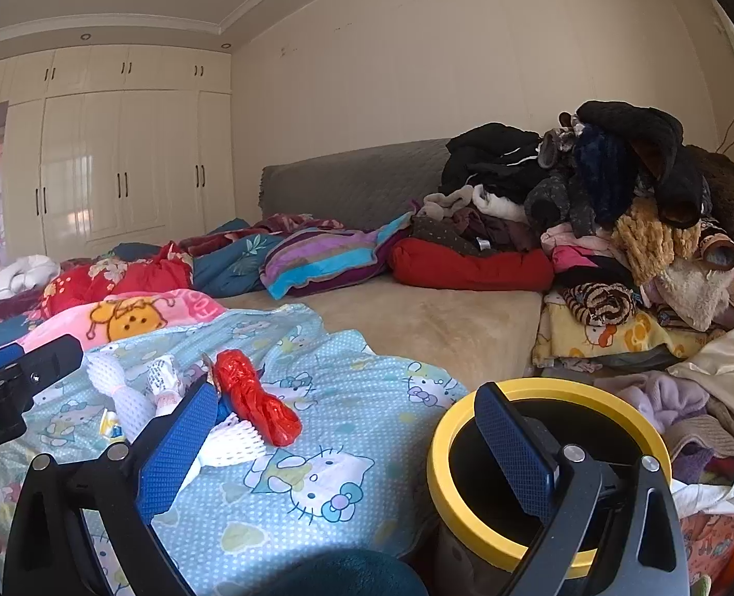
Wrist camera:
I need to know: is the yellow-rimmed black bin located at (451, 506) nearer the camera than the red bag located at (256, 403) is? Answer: yep
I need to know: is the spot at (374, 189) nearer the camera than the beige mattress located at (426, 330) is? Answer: nope
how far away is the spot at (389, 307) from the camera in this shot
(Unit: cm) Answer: 79.4
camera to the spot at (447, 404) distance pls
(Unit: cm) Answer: 41.7
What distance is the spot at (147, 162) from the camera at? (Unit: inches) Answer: 85.2
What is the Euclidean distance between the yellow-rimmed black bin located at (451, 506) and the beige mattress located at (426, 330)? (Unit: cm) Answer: 44.5
